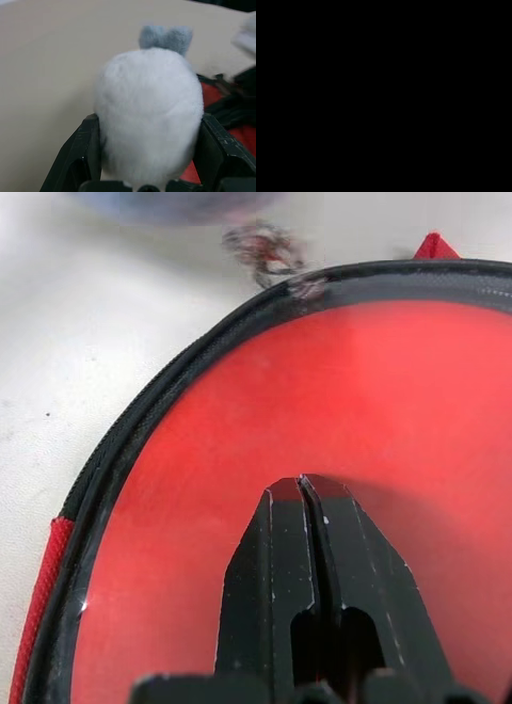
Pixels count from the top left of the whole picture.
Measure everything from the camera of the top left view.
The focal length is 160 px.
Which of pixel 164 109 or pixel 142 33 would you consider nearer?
pixel 164 109

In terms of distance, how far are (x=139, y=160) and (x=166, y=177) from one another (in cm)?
1.6

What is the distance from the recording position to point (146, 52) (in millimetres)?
79

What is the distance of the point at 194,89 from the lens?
75 mm

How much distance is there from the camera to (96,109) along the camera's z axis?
0.258ft

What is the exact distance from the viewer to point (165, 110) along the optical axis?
0.069m

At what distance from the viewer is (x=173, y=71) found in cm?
7.5

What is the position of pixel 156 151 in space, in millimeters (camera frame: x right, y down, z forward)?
(13, 25, 70)

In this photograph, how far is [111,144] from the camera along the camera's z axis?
0.245 feet

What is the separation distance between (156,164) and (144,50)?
56mm

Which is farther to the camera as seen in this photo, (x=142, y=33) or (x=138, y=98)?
(x=142, y=33)

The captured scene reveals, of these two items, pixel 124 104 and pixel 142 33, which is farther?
pixel 142 33

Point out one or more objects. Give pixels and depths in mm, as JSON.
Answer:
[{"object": "pale blue-grey ball", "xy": [148, 116], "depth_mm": 69}]

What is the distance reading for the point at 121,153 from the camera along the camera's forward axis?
0.073 metres

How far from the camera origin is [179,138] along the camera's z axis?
0.234 ft

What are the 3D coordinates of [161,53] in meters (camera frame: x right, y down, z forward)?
(0.017, -0.022, 0.079)

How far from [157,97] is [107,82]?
2.4 cm
